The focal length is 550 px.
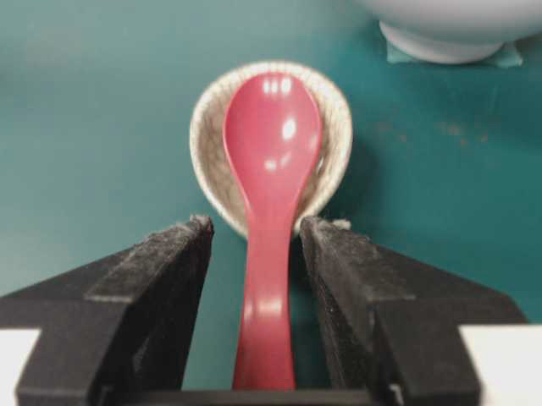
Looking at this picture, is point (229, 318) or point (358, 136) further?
point (358, 136)

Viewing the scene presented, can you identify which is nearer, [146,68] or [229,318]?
[229,318]

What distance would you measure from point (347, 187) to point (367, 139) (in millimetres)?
30

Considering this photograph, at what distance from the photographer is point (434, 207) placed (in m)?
0.224

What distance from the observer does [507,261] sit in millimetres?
208

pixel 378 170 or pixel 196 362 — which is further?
pixel 378 170

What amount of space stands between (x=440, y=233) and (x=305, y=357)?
0.075 metres

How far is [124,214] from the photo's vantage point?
22.5cm

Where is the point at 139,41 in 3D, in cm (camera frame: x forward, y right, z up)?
(29.6, -6.9, 9.1)

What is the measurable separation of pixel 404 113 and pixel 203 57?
107 millimetres

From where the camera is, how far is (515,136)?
24.7 centimetres

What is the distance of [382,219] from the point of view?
0.726ft

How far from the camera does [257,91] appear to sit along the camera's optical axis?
0.747 ft

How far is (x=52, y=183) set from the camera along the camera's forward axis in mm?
236

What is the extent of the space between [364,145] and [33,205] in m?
0.145

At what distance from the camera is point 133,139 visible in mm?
251

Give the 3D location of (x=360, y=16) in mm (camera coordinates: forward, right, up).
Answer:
(306, 52, 109)
